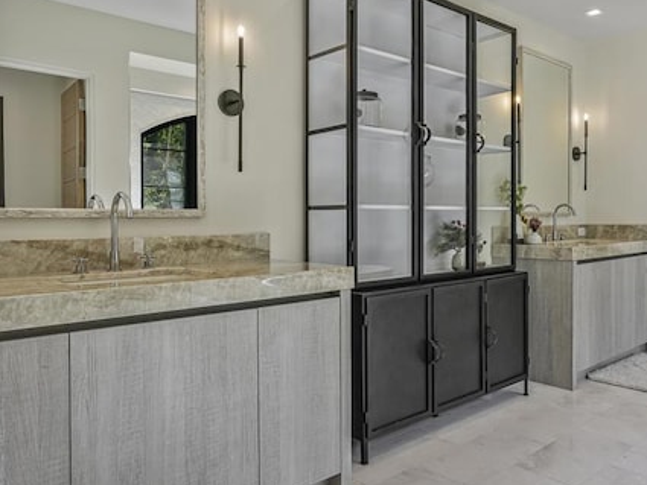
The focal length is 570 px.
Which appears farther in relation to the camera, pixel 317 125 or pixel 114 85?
pixel 317 125

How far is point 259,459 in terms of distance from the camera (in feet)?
6.79

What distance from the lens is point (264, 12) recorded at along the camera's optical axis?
2.80 meters

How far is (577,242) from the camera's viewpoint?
4394mm

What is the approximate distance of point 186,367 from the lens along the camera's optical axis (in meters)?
1.88

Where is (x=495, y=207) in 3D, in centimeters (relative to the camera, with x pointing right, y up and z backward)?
(107, 22, -345)

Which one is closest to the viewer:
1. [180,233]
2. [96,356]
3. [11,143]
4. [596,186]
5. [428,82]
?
[96,356]

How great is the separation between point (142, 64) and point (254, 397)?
1467mm

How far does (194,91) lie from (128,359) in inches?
51.9

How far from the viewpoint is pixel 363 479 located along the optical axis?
2.49 meters

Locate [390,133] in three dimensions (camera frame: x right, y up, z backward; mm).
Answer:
(352, 574, -2926)

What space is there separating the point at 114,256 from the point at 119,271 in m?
0.06

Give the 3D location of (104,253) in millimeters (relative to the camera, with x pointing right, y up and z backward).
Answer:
(-863, -39, -2355)

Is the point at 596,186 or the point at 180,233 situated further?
the point at 596,186

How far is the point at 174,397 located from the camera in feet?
6.08

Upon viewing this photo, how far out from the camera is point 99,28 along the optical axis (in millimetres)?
2352

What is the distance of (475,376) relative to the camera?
3.15 meters

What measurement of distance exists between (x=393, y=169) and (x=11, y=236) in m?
1.73

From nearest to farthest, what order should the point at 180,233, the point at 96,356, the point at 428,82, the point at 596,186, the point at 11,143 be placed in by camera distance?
the point at 96,356 → the point at 11,143 → the point at 180,233 → the point at 428,82 → the point at 596,186

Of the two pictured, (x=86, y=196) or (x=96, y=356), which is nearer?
(x=96, y=356)

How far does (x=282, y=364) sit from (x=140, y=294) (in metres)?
0.60

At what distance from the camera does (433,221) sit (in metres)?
3.12

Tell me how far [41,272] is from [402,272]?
5.24 ft
